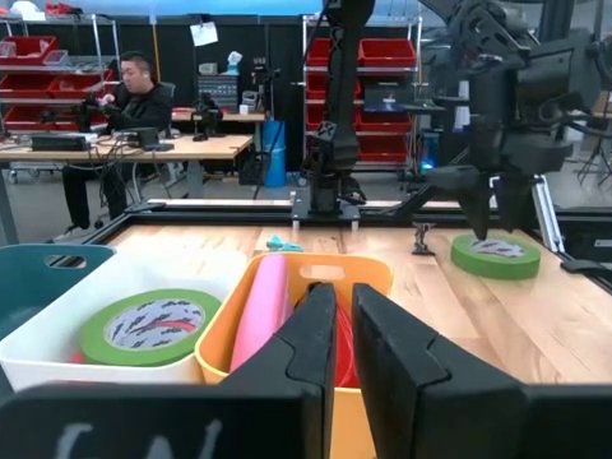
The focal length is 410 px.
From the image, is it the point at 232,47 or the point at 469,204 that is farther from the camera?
the point at 232,47

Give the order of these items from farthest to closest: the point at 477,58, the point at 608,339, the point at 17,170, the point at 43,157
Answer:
the point at 17,170
the point at 43,157
the point at 477,58
the point at 608,339

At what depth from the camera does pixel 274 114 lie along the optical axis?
14.178ft

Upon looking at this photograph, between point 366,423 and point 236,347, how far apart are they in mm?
115

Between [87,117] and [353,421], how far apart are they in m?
2.676

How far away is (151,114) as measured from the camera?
93.91 inches

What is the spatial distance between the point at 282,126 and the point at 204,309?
12.971 ft

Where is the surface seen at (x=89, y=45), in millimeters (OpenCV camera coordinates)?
(-2173, -1851, 4143)

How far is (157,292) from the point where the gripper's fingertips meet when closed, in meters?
0.334

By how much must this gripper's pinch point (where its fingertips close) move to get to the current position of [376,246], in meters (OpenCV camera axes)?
(0.105, 0.008, 0.565)

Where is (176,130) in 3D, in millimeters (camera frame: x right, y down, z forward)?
(-830, -633, 2653)

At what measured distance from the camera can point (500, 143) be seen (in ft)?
1.591

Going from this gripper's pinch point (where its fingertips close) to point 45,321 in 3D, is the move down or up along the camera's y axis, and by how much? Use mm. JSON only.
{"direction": "down", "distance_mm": 51}

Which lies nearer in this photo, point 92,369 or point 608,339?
point 92,369

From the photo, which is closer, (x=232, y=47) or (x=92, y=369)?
(x=92, y=369)

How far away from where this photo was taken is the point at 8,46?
3893mm

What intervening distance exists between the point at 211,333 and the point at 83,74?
14.774ft

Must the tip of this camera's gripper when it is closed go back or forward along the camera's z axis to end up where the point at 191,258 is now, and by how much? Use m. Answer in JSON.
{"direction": "forward", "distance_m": 0.337}

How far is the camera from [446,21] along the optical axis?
1.694 feet

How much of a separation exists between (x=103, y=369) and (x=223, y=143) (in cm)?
213.3

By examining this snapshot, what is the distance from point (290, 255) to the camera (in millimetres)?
422

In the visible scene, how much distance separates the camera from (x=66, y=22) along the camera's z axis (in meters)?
4.007

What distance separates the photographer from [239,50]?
13.942 ft

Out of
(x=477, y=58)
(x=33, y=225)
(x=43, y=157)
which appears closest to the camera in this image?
(x=477, y=58)

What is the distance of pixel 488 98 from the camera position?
480 millimetres

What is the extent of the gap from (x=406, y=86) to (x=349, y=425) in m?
4.242

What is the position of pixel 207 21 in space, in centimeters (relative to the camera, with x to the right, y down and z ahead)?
(-100.6, -212.0, 420.2)
